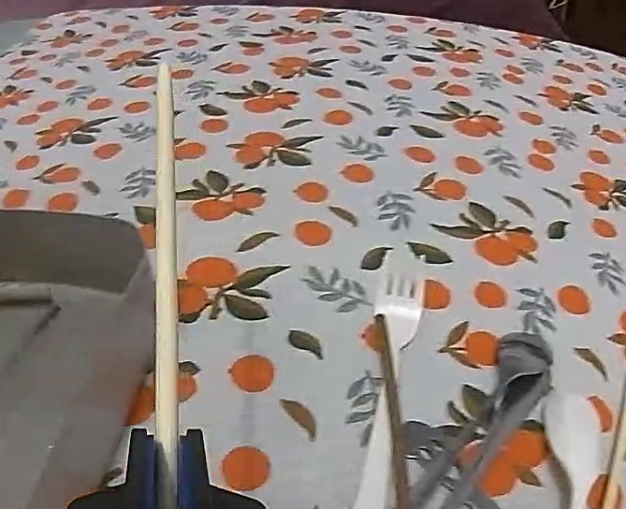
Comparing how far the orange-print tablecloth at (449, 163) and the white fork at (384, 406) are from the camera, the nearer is the white fork.
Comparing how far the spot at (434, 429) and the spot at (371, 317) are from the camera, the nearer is the spot at (434, 429).
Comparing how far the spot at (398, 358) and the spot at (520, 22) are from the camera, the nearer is the spot at (398, 358).
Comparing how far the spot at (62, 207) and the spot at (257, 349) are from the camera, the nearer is the spot at (257, 349).
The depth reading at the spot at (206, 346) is 10.8 in.
